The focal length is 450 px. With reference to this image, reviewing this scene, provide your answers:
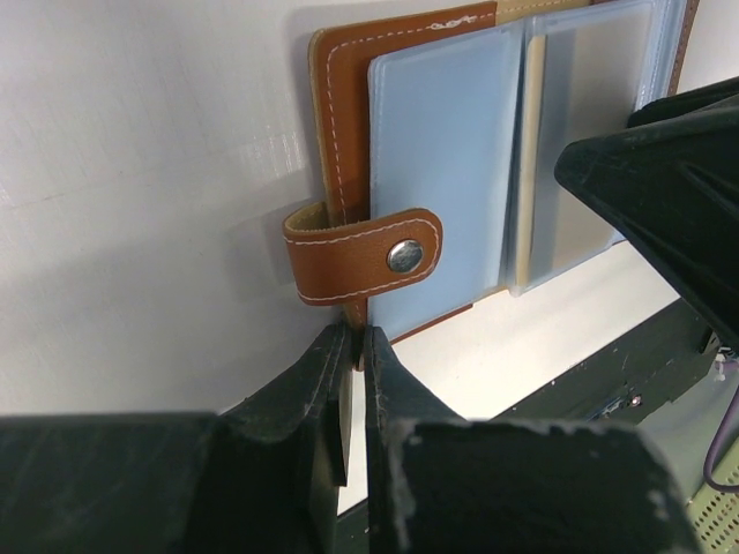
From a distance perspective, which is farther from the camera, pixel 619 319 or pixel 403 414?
pixel 619 319

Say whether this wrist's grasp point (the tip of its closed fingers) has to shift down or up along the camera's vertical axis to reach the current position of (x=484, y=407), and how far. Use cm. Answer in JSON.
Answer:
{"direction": "down", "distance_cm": 4.8}

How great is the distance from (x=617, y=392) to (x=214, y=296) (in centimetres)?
29.8

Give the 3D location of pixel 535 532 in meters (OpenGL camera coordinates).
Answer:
(0.010, -0.016, -0.029)

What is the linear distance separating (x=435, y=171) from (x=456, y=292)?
50 millimetres

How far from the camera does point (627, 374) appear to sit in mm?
309

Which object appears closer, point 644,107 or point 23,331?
point 23,331

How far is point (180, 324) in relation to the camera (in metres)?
0.122

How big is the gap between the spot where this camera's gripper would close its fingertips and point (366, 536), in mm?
134

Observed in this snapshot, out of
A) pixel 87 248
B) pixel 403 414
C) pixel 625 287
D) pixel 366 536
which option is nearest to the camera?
pixel 403 414

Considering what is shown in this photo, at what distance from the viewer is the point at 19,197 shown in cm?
9.0

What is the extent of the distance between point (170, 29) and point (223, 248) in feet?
0.166

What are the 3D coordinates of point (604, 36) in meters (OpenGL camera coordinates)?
(0.073, 0.078, -0.141)

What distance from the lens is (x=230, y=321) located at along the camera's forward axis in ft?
0.423

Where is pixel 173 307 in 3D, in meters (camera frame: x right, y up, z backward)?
(-0.053, -0.007, -0.118)

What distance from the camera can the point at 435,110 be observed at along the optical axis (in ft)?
0.381

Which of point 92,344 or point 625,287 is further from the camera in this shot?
point 625,287

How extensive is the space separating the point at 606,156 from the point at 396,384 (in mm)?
94

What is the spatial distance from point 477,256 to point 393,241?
0.056 meters

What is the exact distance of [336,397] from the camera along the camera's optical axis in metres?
0.090

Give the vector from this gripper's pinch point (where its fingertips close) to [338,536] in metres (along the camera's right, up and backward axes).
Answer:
(-0.012, -0.104, -0.062)

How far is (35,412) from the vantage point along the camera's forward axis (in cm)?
11.4

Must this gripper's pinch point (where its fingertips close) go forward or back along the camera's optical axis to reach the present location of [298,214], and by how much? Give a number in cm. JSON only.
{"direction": "back", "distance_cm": 3.5}

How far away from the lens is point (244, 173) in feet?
0.366

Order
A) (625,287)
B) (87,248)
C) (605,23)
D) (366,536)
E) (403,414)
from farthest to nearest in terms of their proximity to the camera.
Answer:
(625,287) > (366,536) > (605,23) > (87,248) > (403,414)

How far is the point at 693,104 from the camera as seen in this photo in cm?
15.2

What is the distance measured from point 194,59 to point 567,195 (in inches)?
5.19
